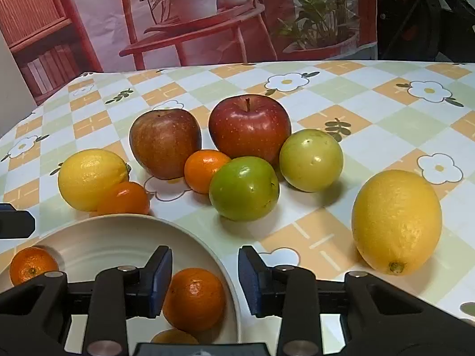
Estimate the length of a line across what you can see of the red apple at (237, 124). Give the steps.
True size ≈ 6.7 cm
Opposite edges: (209, 120), (290, 133)
Apparent size = sqrt((290 - 209)^2 + (133 - 120)^2) = 82 px
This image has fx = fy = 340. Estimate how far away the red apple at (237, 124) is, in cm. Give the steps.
Distance from the camera = focal length * true size / apparent size = 340 * 6.7 / 82 = 27.8 cm
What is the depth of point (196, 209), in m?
0.27
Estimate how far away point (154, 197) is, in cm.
29.1
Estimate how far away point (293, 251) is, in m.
0.21
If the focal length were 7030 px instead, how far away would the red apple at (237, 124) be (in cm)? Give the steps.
Distance from the camera = focal length * true size / apparent size = 7030 * 6.7 / 82 = 574.4 cm
